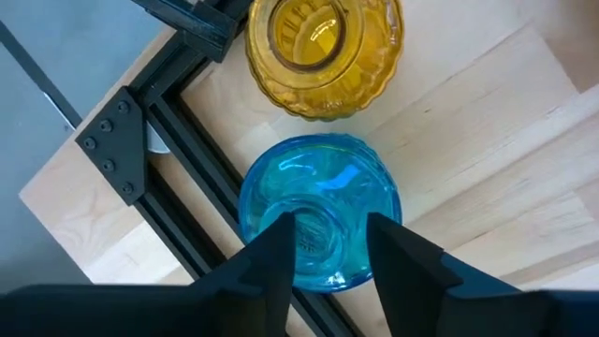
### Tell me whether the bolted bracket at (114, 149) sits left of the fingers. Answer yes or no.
yes

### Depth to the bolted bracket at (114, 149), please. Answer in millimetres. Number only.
205

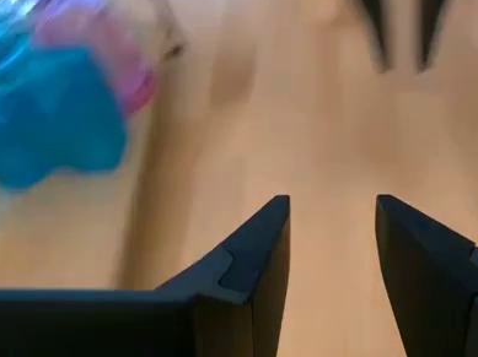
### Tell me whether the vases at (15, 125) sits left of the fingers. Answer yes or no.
yes

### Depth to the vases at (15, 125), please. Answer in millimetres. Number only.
262

